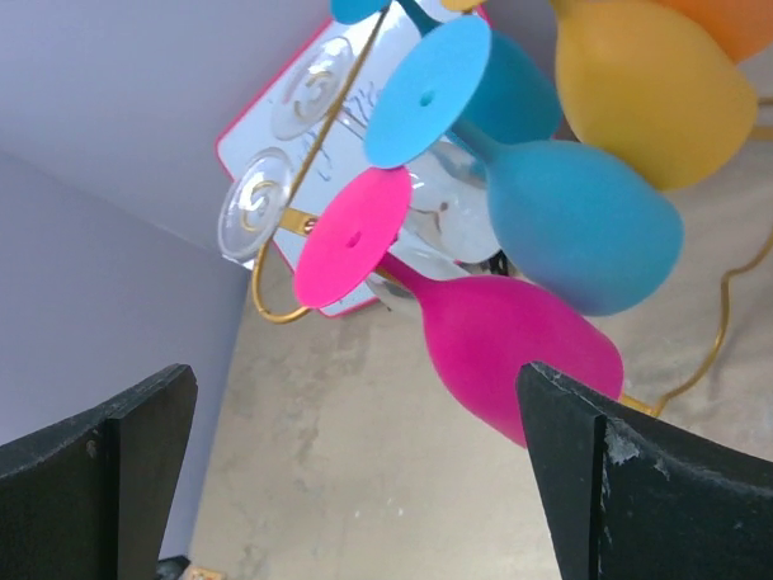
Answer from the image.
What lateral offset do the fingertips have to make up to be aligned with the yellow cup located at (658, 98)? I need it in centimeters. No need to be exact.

15 centimeters to the right

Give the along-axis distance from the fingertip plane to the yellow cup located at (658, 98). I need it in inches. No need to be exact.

~7 inches

